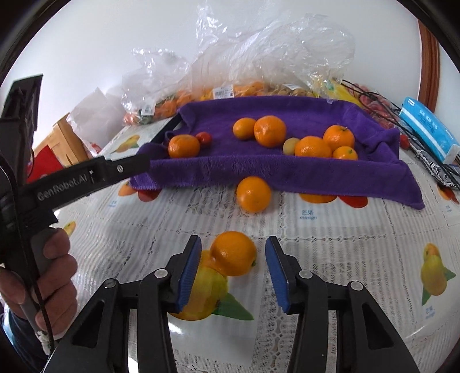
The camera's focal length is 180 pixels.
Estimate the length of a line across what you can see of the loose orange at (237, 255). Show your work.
Real size ≈ 3.1 cm
Edges: (213, 241), (252, 264)
Size in the image = √((252 − 213)² + (264 − 241)²) = 45 px
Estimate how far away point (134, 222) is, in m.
0.18
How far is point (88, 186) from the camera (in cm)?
7.6
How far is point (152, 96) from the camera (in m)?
0.32
